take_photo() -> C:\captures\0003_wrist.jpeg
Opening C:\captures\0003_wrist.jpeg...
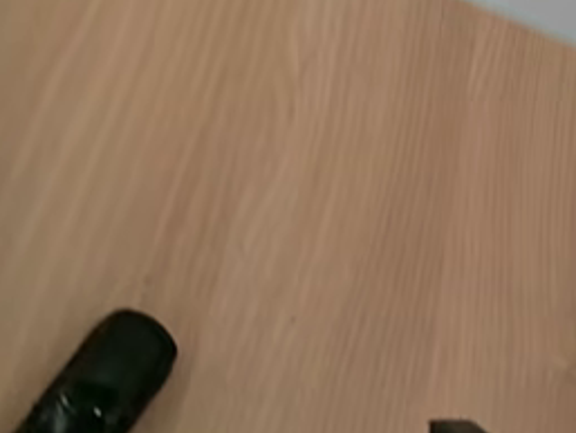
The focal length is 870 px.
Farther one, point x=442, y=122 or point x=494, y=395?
point x=442, y=122
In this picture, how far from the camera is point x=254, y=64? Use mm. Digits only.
350
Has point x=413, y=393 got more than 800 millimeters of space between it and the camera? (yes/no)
No
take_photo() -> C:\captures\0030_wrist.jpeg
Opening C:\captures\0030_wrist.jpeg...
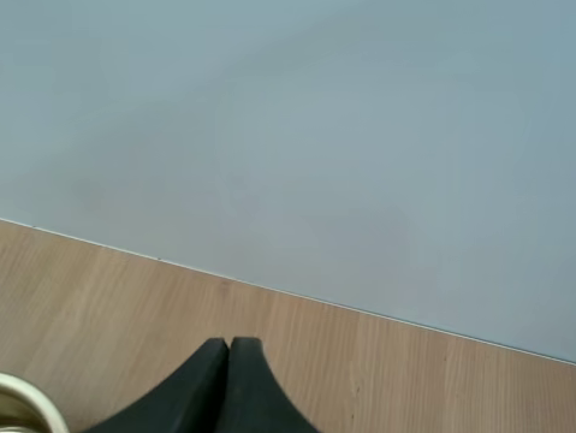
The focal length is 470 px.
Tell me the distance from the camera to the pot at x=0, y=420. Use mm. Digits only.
312
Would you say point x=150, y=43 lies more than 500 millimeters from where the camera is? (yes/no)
No
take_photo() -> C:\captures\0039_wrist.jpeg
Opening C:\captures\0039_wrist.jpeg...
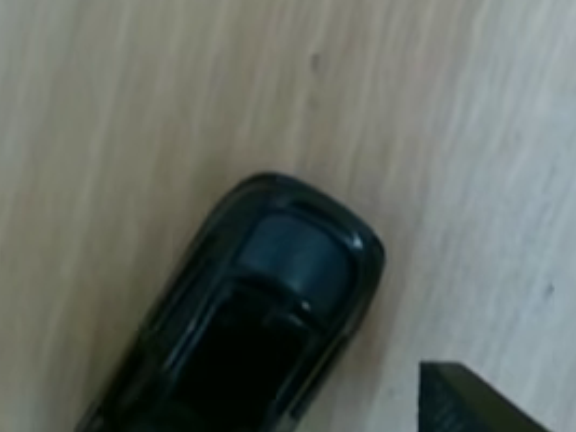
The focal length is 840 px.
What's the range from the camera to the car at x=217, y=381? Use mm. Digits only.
122
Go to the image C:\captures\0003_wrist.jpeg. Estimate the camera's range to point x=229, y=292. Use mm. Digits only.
303
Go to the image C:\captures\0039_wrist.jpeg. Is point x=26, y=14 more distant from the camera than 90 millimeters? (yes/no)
Yes
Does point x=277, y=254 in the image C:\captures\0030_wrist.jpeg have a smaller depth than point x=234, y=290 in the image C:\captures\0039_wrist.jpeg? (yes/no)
No
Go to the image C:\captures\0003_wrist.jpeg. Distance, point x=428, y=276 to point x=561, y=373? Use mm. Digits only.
63
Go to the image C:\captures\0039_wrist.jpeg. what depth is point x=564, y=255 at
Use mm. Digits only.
142
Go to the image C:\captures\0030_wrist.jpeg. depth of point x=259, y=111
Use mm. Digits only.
276
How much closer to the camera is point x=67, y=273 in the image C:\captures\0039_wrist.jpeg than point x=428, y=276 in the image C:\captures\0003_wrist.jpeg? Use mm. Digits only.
194
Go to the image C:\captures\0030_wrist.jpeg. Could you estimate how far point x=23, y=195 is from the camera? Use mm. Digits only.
436
